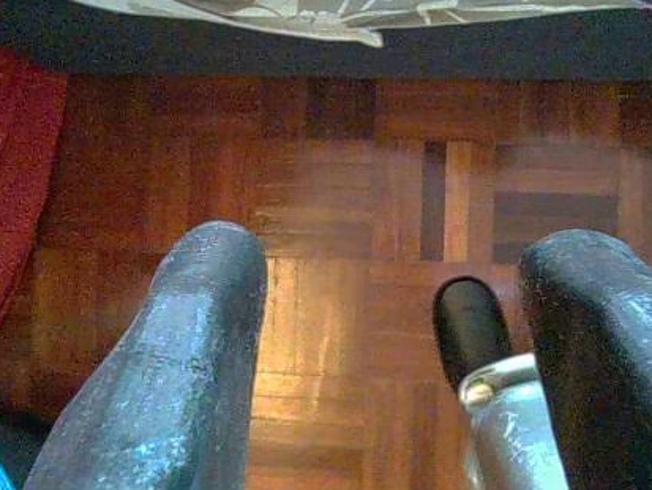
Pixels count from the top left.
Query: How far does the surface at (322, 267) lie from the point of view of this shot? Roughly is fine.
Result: 71 centimeters
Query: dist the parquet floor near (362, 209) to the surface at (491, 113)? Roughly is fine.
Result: 17 centimeters
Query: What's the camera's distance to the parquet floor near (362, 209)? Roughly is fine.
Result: 70 centimeters
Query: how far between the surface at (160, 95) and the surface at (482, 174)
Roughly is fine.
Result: 37 centimeters
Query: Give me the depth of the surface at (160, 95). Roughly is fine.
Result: 73 centimeters
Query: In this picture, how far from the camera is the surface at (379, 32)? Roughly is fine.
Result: 47 centimeters
